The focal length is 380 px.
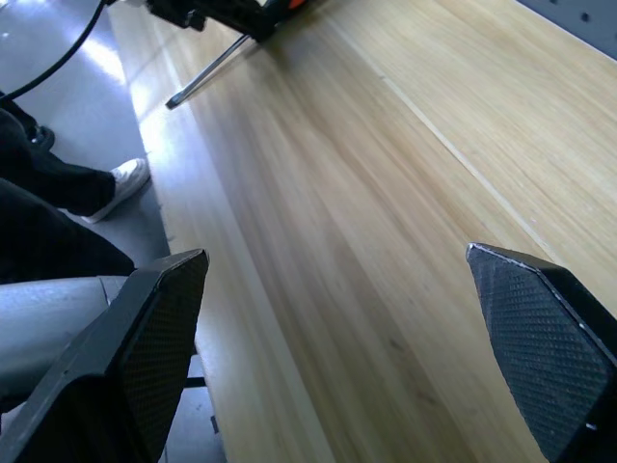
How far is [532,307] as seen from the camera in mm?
74

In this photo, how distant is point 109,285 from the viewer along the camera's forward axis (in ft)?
1.173

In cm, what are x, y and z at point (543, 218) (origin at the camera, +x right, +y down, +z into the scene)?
(12.0, -0.6, 18.7)

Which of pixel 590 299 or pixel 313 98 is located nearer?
pixel 590 299

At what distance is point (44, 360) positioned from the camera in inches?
12.03

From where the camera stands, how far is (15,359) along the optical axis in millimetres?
295

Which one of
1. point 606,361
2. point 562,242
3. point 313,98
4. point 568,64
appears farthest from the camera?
point 313,98

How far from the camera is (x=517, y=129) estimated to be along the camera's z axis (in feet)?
0.695

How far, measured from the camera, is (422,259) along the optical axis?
8.02 inches

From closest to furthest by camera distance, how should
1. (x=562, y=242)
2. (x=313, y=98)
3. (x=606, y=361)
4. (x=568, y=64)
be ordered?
(x=606, y=361)
(x=562, y=242)
(x=568, y=64)
(x=313, y=98)

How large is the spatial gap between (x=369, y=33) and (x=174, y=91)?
0.186 meters

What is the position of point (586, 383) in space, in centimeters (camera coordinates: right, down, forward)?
(4.6, 2.5, 6.1)

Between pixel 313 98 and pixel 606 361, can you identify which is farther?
pixel 313 98

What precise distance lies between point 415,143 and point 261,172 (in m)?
0.107

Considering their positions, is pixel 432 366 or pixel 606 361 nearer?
pixel 606 361

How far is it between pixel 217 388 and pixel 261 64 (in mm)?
253

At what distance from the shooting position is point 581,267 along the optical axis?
0.563 feet

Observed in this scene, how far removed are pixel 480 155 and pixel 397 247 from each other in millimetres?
70

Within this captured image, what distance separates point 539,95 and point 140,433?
248 millimetres

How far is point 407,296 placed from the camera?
0.653ft

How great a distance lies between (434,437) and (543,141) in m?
0.162

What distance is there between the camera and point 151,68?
38.7 cm

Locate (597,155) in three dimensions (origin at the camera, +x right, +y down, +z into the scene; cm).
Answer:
(14.9, -3.8, 19.0)
